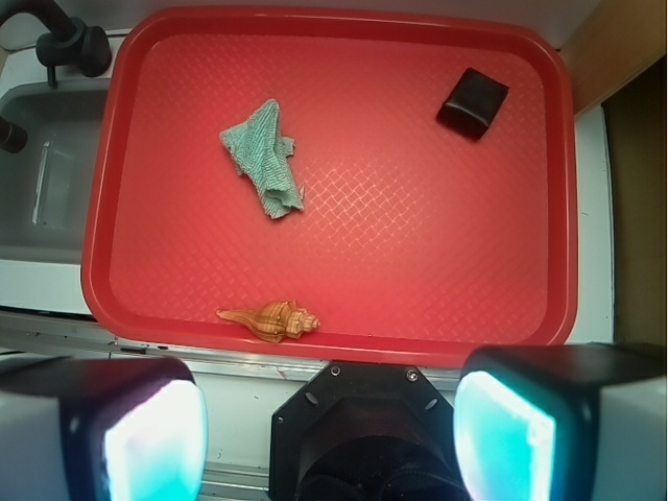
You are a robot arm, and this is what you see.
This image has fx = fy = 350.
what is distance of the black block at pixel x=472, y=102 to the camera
about 28 cm
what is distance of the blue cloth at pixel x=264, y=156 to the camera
about 27 cm
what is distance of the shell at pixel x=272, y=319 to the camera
about 27 cm
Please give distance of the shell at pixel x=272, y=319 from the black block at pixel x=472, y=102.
about 25 cm
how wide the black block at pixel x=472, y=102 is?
about 4 cm
